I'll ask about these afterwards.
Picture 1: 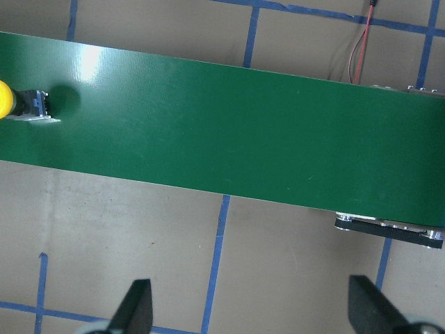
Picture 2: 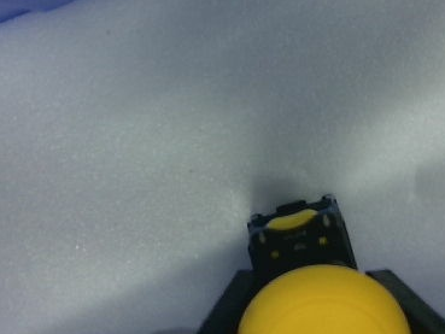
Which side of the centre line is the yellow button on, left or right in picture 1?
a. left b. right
a
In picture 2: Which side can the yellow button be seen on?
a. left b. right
b
